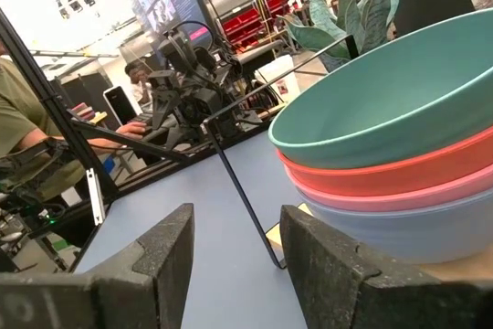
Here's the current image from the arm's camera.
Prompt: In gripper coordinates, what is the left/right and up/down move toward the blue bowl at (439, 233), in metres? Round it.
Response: right by 0.12 metres; down by 0.04 metres

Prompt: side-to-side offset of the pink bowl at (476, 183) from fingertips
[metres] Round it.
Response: right by 0.12 metres

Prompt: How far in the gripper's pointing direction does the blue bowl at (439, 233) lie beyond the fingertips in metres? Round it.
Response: 0.05 metres

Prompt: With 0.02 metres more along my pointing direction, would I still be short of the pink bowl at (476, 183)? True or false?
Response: true

